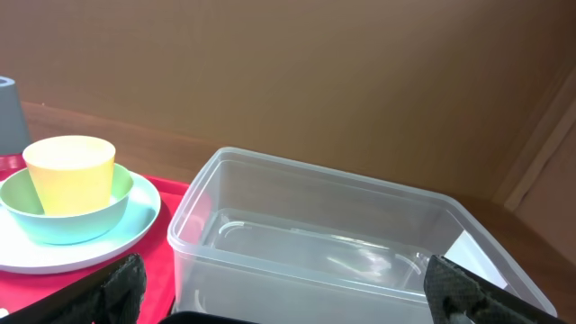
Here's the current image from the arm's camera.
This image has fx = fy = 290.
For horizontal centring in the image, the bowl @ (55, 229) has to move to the right.
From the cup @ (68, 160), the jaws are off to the right as seen in the photo.
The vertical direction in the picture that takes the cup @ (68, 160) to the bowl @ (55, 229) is down.
